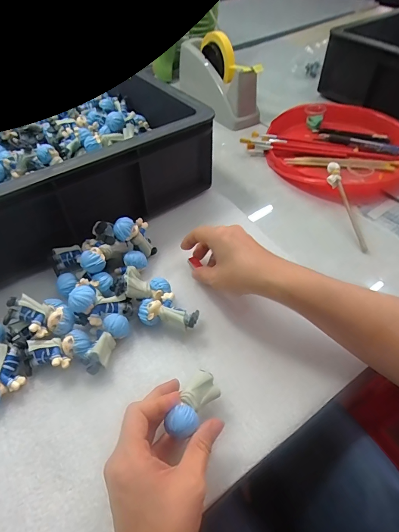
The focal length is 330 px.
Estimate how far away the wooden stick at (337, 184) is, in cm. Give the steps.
Opposite edges: (331, 162), (362, 252)
True size ≈ 13.3 cm
Size in the image = √((362 - 331)² + (252 - 162)²) = 95 px
Distance from the camera = focal length × true size / size in the image = 330 × 13.3 / 95 = 46.2 cm
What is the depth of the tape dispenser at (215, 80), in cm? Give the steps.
Opposite edges: (181, 45), (259, 114)
True size ≈ 20.8 cm
Size in the image = √((259 - 181)² + (114 - 45)²) = 104 px
Distance from the camera = focal length × true size / size in the image = 330 × 20.8 / 104 = 66.0 cm
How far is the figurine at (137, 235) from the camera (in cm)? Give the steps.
Opposite edges: (113, 224), (157, 250)
True size ≈ 6.2 cm
Size in the image = √((157 - 113)² + (250 - 224)²) = 51 px
Distance from the camera = focal length × true size / size in the image = 330 × 6.2 / 51 = 40.1 cm
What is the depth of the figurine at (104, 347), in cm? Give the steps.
Opposite edges: (122, 315), (92, 373)
True size ≈ 6.6 cm
Size in the image = √((122 - 92)² + (373 - 315)²) = 65 px
Distance from the camera = focal length × true size / size in the image = 330 × 6.6 / 65 = 33.5 cm
